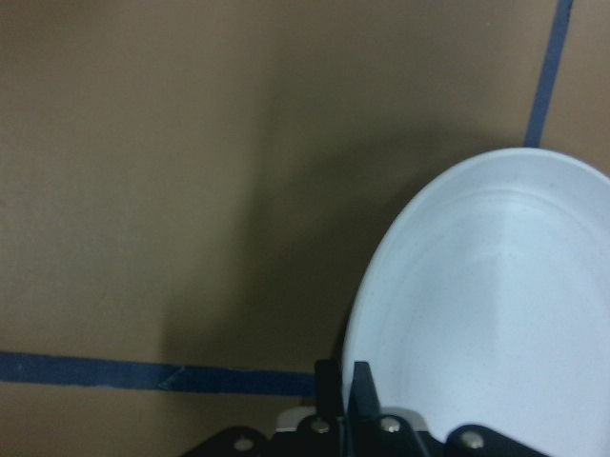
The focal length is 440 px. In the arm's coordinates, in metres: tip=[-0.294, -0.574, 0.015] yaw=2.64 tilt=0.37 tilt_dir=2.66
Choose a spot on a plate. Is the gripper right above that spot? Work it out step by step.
Plate: at (479, 321)
Going straight down, the gripper lands at: (318, 364)
Offset right in the picture ~ 0.084 m
Offset up in the picture ~ 0.007 m
Picture right, in the arm's axes = (cos(yaw), sin(yaw)) = (cos(2.64), sin(2.64)) = (-0.877, 0.481)
Picture up, in the arm's axes = (-sin(yaw), cos(yaw)) = (-0.481, -0.877)
Move = offset right * picture right + offset up * picture up = 0.084 * (-0.877, 0.481) + 0.007 * (-0.481, -0.877) = (-0.077, 0.034) m
New position = tip + move = (-0.294, -0.574) + (-0.077, 0.034) = (-0.371, -0.540) m
Distance to move = sqrt((-0.077)**2 + 0.034**2) = 0.084 m
Lined up (within 0.02 m)? 0.084 >= 0.02, so no
